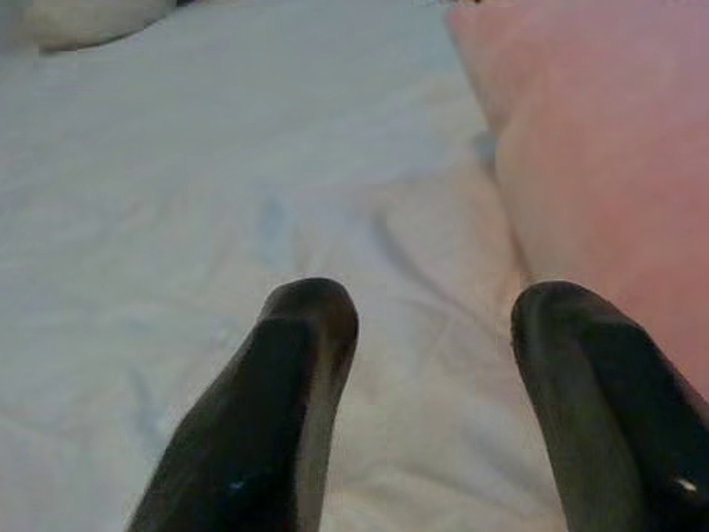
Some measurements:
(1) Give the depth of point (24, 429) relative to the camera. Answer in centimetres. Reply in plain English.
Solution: Point (24, 429) appears at a camera distance of 31.9 cm.
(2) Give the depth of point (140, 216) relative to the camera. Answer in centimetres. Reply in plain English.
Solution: Point (140, 216) appears at a camera distance of 47.3 cm.
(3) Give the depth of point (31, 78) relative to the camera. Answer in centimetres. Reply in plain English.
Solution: Point (31, 78) appears at a camera distance of 87.2 cm.
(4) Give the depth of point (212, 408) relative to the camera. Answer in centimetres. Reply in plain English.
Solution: Point (212, 408) appears at a camera distance of 6.6 cm.
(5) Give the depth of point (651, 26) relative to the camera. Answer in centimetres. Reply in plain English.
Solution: Point (651, 26) appears at a camera distance of 20.4 cm.
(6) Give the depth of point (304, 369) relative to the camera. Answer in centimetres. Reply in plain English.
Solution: Point (304, 369) appears at a camera distance of 6.9 cm.
